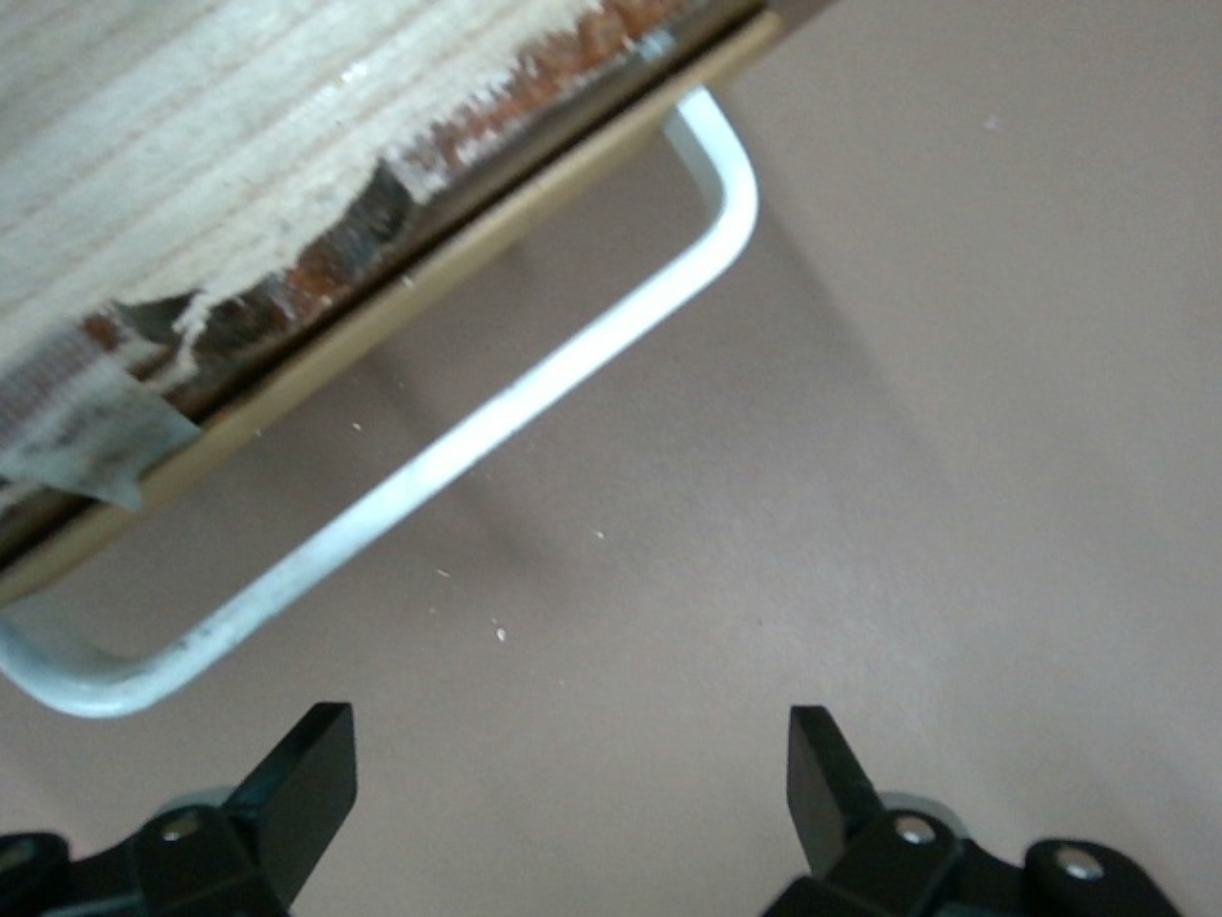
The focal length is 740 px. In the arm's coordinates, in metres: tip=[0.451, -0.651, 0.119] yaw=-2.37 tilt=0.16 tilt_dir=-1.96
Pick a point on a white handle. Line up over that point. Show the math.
White handle: pixel (79, 679)
Where the gripper would land: (542, 614)
Gap right in the picture ≈ -0.088 m
Gap up in the picture ≈ 0.027 m, ignoring height (the point only appears below the landing spot because of the viewpoint)
Picture right, in the arm's axes = (cos(yaw), sin(yaw)) = (cos(-2.37), sin(-2.37)) = (-0.717, -0.697)
Picture up, in the arm's axes = (-sin(yaw), cos(yaw)) = (0.697, -0.717)
Move = gap right × picture right + gap up × picture up = -0.088 × (-0.717, -0.697) + 0.027 × (0.697, -0.717) = (0.082, 0.042) m
New position = tip + move = (0.451, -0.651) + (0.082, 0.042) = (0.533, -0.609) m
Distance to move = √(0.082² + 0.042²) = 0.092 m
Already lined up (within 0.02 m)? 0.092 ≥ 0.02, so no
